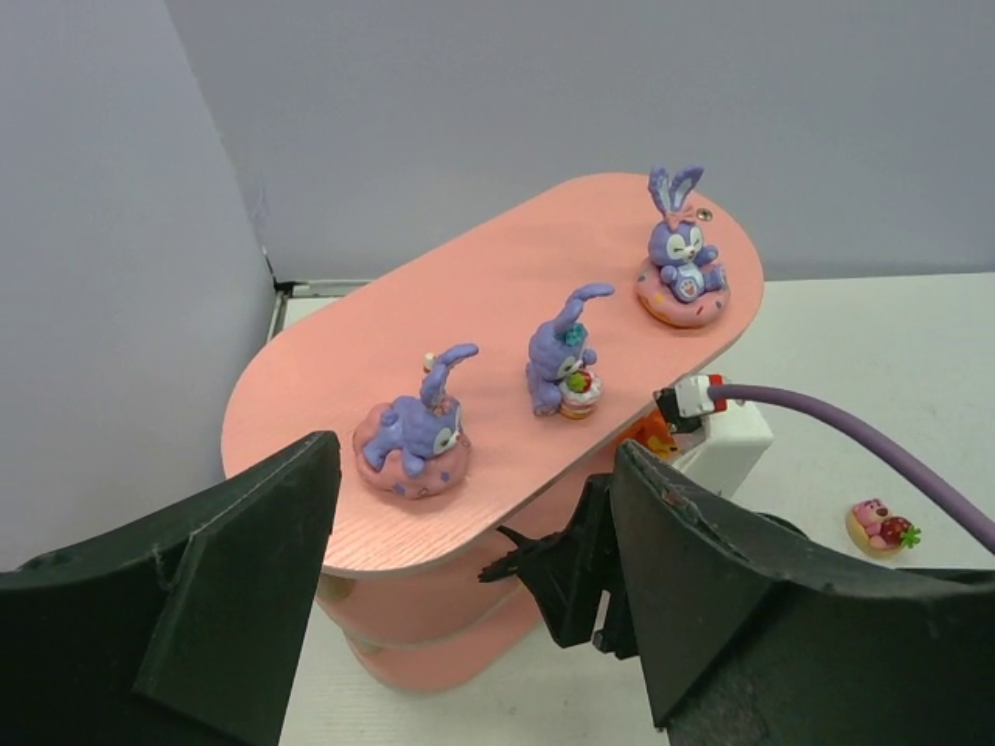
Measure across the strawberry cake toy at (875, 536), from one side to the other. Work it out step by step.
Real span ≈ 4.9 cm
Edges: (864, 550), (893, 515)
Span in pixels = √((893 − 864)² + (550 − 515)²) = 45 px
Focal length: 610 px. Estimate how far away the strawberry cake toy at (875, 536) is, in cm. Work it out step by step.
Distance = focal length × real span ÷ span in pixels = 610 × 4.9 ÷ 45 = 66.4 cm
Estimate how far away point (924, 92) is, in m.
0.709
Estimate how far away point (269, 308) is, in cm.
90.5
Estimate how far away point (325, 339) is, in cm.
37.9
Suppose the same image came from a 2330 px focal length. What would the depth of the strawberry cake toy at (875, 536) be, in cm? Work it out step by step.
Distance = focal length × real span ÷ span in pixels = 2330 × 4.9 ÷ 45 = 253.7 cm
